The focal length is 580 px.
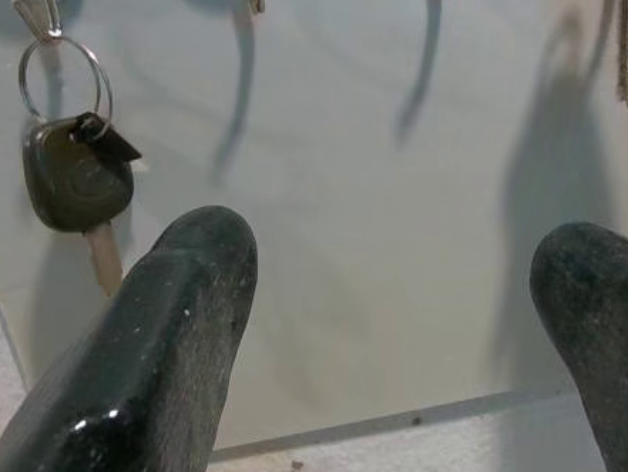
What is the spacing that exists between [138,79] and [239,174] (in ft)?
0.15

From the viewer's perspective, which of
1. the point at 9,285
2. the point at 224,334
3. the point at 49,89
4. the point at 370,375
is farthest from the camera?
the point at 370,375

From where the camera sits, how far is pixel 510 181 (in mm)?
212

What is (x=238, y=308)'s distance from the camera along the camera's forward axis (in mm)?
96

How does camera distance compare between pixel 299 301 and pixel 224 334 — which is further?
pixel 299 301

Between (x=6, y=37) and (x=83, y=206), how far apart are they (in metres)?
0.06

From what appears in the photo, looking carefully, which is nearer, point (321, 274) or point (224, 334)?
point (224, 334)

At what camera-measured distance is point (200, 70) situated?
0.19m

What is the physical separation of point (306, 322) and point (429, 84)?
0.331 feet

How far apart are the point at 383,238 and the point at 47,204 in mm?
113

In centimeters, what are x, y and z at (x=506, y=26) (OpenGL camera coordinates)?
(6.6, 7.2, -19.2)

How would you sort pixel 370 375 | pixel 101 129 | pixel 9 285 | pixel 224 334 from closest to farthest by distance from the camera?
pixel 224 334 < pixel 101 129 < pixel 9 285 < pixel 370 375

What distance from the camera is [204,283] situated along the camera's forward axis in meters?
0.08

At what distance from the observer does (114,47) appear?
0.19 meters

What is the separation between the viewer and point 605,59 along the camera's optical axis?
0.20 meters

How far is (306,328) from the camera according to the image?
230 mm

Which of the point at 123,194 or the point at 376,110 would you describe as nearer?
the point at 123,194

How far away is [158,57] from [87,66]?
0.074 ft

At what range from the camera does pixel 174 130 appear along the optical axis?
0.20 m

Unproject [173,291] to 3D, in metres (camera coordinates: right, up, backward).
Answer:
(-0.017, -0.007, -0.071)

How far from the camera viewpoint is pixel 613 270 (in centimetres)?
7.7

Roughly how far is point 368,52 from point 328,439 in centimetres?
16.1

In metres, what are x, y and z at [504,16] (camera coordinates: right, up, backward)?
(0.066, 0.075, -0.191)
